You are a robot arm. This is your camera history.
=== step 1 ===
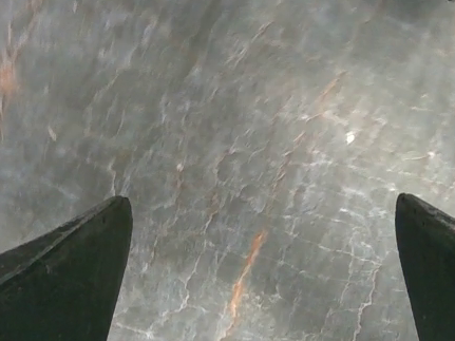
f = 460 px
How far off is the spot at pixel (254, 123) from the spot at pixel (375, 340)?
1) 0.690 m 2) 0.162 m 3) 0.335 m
2
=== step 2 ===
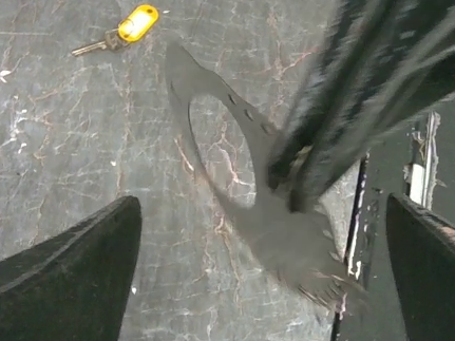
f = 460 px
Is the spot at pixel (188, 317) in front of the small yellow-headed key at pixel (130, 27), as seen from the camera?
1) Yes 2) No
1
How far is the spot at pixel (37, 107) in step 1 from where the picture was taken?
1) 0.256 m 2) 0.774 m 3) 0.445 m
1
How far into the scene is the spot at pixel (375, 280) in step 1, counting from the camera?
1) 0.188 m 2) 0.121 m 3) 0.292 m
3
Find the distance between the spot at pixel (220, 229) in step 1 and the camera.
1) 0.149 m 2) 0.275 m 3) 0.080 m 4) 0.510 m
2
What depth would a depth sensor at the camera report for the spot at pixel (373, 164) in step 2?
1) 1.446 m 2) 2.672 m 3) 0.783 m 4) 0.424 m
4
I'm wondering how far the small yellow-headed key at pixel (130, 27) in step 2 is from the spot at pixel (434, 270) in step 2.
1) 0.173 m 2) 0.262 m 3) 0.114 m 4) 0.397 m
4
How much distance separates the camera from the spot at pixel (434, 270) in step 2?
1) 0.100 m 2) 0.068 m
1
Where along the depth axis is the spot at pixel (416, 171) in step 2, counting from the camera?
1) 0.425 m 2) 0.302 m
1
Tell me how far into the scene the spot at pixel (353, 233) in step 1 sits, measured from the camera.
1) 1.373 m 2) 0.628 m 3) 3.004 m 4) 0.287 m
4
